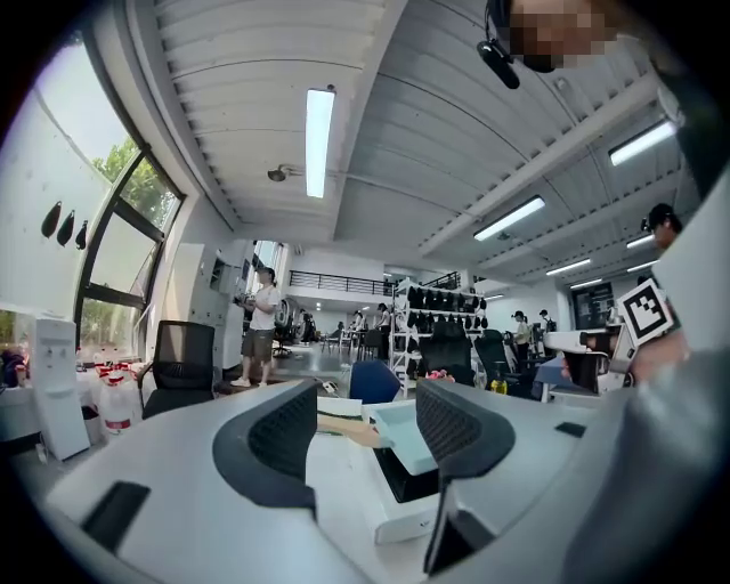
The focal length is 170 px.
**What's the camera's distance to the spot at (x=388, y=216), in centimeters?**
Roughly 272.4 centimeters

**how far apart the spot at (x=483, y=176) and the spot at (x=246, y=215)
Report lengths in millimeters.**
Roughly 3797 millimeters

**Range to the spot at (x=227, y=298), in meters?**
Roughly 2.160 meters

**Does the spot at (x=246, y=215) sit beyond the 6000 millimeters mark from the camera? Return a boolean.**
False

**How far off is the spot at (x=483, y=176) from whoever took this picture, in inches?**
Roughly 64.9 inches

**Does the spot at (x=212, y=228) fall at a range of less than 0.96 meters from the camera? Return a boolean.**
False

